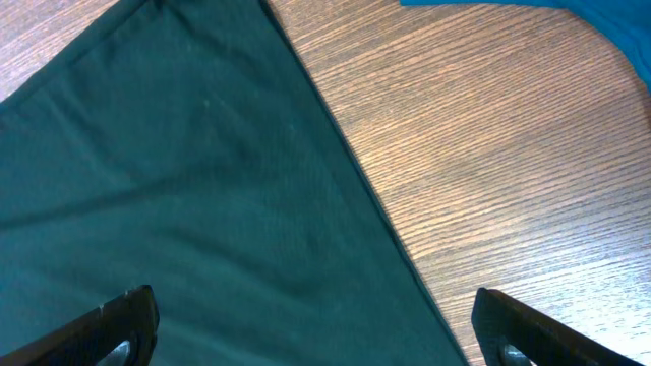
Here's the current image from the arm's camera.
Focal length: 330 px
direction to move the bright blue garment at pixel x=620, y=18 to reach the black fabric at pixel x=186, y=188, left or right: left
The way the bright blue garment at pixel x=620, y=18 must go, vertically in the frame, to land at the black fabric at pixel x=186, y=188 is down.
